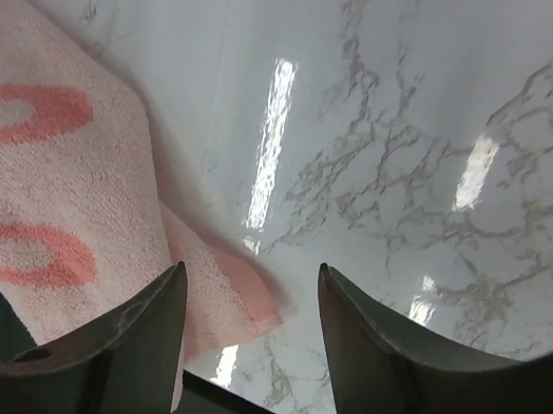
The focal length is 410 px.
the spot at (x=232, y=359) or the spot at (x=491, y=208) nearer to camera
Reply in plain English. The closer one is the spot at (x=491, y=208).
the spot at (x=83, y=179) or the spot at (x=341, y=405) nearer to camera
Reply in plain English. The closer one is the spot at (x=341, y=405).
the spot at (x=56, y=232) or the spot at (x=340, y=410) nearer to camera
Reply in plain English. The closer one is the spot at (x=340, y=410).
From where this photo was taken, how far away is the spot at (x=341, y=71)? Roughly is fine. Reply in plain English. Close to 7 inches.
Calculate the distance from the spot at (x=341, y=71) to the spot at (x=340, y=410). Roughly is fine. Reply in plain English. approx 5 inches
